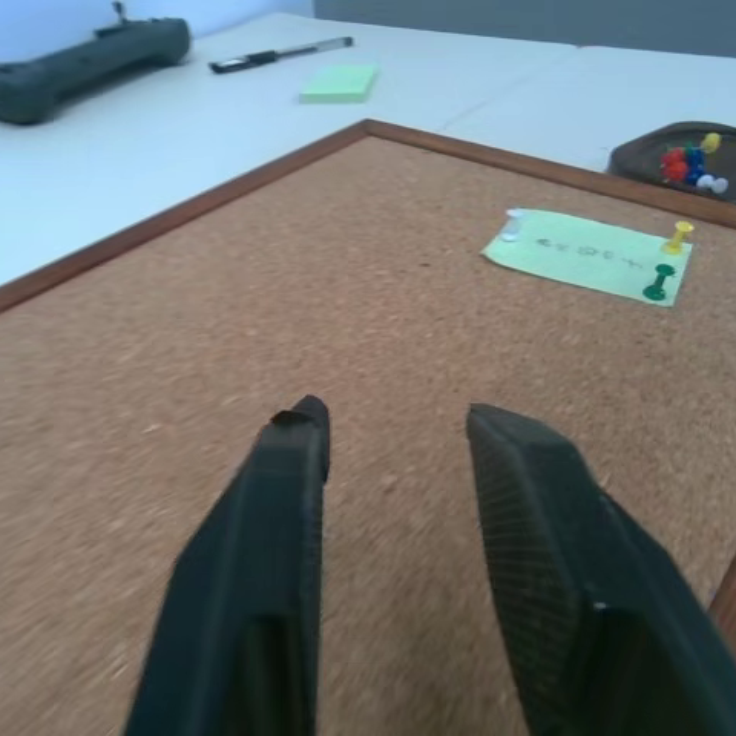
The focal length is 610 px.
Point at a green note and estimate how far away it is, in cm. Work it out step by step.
Location: (336, 83)
Edge pixels: (308, 83), (373, 83)
Size in pixels = 373 − 308 = 65 px
Real size ≈ 5.3 cm
Depth = focal length × real size ÷ size in pixels = 610 × 5.3 ÷ 65 = 49.7 cm
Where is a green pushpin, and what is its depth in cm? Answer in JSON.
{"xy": [652, 292], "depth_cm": 22.5}
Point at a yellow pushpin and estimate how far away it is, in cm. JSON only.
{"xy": [673, 249], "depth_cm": 24.5}
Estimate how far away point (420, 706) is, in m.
0.12
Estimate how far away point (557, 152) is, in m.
0.36
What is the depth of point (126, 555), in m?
0.16
